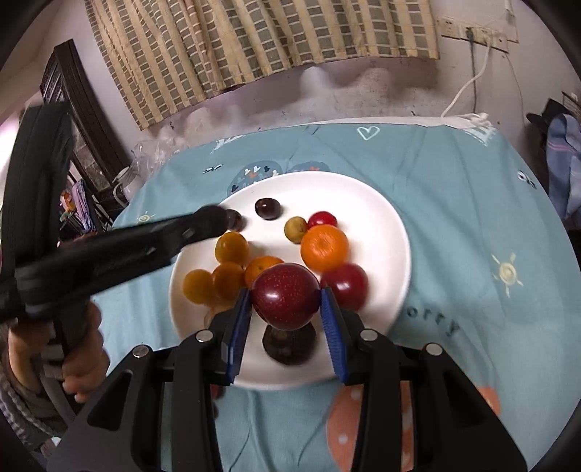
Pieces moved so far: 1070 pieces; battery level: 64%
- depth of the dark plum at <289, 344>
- 15.6 cm
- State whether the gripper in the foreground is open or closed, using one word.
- closed
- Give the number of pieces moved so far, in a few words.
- 1070 pieces
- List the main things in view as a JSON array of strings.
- ["gripper", "fruit", "plate", "cloth", "curtain", "hand", "wall"]
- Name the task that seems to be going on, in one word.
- sorting
